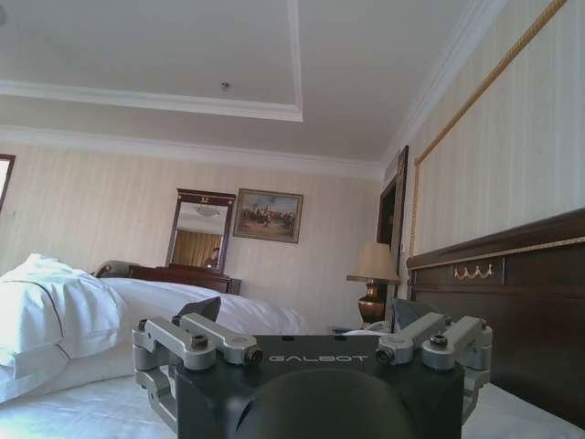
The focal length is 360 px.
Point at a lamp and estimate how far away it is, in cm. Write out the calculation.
Location: (375, 269)
Opposite edges: (363, 247), (383, 315)
Apparent span = √((383 - 363)² + (315 - 247)²) = 71 px
Real span ≈ 55.7 cm
Distance from the camera = focal length × real span / apparent span = 360 × 55.7 / 71 = 282.4 cm
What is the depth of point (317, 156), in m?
4.377
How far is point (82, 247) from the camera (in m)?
4.394
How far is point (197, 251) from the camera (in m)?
4.271
